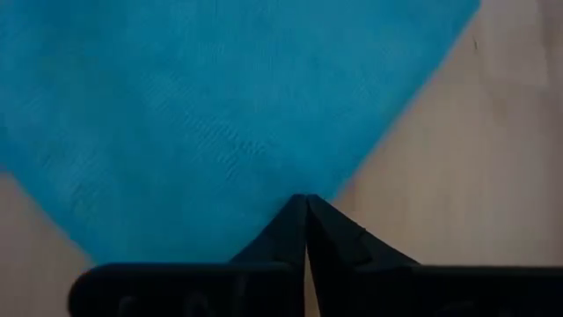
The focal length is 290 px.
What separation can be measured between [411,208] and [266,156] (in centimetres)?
6.7

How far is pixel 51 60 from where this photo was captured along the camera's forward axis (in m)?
0.10

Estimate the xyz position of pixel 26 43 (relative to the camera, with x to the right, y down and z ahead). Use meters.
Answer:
(-0.095, -0.043, 0.104)

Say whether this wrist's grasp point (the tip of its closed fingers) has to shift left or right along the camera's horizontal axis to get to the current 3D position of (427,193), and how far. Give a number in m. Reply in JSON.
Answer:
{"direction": "right", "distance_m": 0.054}

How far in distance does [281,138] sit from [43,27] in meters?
0.10

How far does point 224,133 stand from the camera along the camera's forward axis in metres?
0.11

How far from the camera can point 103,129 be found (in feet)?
0.34

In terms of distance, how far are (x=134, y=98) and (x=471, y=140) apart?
15.2 centimetres

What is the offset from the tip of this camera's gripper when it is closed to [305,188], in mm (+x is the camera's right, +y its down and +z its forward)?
(-1, -8, 5)

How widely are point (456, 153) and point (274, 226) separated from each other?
104 millimetres

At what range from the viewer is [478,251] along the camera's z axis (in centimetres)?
12.4

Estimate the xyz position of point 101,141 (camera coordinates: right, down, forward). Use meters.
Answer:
(-0.066, -0.007, 0.103)

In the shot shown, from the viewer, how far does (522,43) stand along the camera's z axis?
0.525ft

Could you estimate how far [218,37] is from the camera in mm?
120

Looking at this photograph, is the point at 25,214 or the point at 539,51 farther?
the point at 539,51

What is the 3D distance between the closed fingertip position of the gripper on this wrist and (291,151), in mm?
25

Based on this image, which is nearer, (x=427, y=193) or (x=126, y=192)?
(x=126, y=192)

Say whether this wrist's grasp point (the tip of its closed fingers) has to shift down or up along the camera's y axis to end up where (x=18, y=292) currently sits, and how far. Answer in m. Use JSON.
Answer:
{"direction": "down", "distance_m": 0.023}

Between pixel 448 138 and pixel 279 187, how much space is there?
3.39 inches

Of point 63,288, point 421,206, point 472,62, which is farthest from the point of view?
point 472,62

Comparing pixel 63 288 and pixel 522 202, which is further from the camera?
pixel 522 202

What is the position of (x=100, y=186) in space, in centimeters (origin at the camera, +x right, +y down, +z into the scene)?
(-6.5, 0.9, 10.0)

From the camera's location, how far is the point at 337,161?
0.12 m

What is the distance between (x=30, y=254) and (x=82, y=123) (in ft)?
0.15

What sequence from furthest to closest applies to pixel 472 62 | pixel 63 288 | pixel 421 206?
1. pixel 472 62
2. pixel 421 206
3. pixel 63 288

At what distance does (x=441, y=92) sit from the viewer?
0.14 metres

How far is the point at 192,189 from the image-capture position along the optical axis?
106mm
